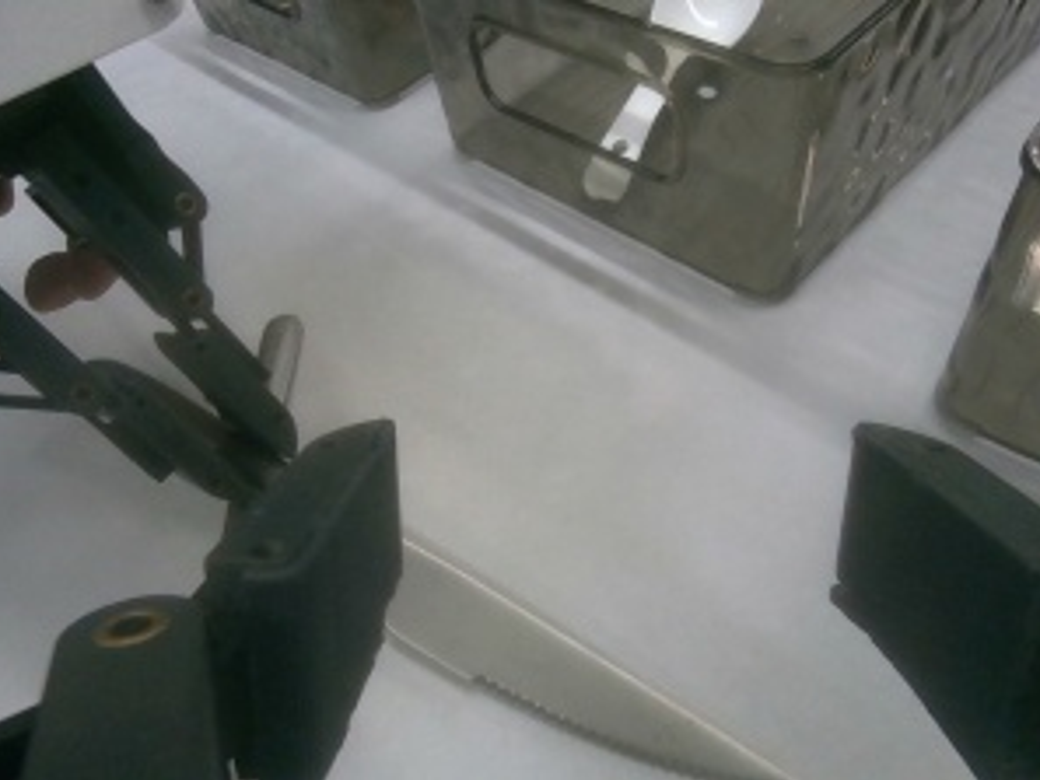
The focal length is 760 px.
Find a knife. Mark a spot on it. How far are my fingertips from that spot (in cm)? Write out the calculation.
Where the fingertips would meet: pixel (612, 464), depth ≈ 11.2 cm
Knife: pixel (456, 620), depth ≈ 18.4 cm
Forward = object depth - fingertip depth = 18.4 - 11.2 = 7.2 cm
Right of the fingertips ≈ -3.2 cm
Down from the fingertips ≈ 4.2 cm
Straight-line distance = √(forward² + right² + down²) = √(7.2² + (-3.2)² + 4.2²) = 8.9 cm
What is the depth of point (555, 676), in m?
0.174
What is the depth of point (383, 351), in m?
0.240
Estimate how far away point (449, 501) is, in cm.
20.5
